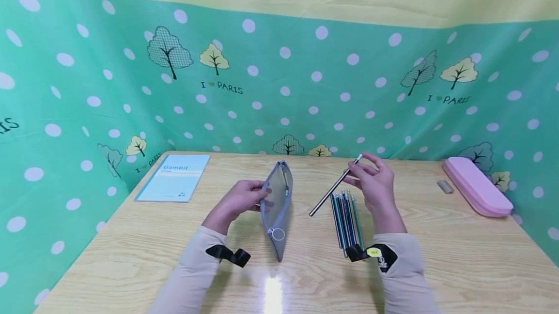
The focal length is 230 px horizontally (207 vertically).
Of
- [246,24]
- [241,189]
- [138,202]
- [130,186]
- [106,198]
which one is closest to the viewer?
[241,189]

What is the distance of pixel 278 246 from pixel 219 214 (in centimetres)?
14.4

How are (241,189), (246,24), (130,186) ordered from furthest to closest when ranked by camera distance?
1. (130,186)
2. (246,24)
3. (241,189)

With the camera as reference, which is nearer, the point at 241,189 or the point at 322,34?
the point at 241,189

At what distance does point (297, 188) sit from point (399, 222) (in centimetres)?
30.6

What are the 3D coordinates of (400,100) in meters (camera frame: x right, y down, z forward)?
(0.326, -0.167, 0.604)

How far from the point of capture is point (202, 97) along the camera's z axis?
0.62 m

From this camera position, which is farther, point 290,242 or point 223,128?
point 223,128

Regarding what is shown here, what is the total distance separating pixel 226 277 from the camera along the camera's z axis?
1.451 feet

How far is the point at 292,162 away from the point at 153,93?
456 millimetres

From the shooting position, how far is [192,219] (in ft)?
1.81

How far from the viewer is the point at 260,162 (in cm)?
73.8

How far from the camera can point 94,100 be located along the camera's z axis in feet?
1.78

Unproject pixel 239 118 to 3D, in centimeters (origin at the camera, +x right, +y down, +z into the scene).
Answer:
(-11.7, -12.7, 66.7)

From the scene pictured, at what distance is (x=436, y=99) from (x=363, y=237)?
0.45 meters

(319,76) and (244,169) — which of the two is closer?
(319,76)

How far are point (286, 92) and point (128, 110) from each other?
44.8cm

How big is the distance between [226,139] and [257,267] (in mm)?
434

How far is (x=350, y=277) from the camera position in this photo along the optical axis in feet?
1.45

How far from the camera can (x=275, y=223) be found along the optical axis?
16.34 inches

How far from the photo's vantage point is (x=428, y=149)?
28.01 inches

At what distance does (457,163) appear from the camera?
0.65 meters

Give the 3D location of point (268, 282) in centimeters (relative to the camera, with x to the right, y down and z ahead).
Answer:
(-2.1, 26.8, 43.2)
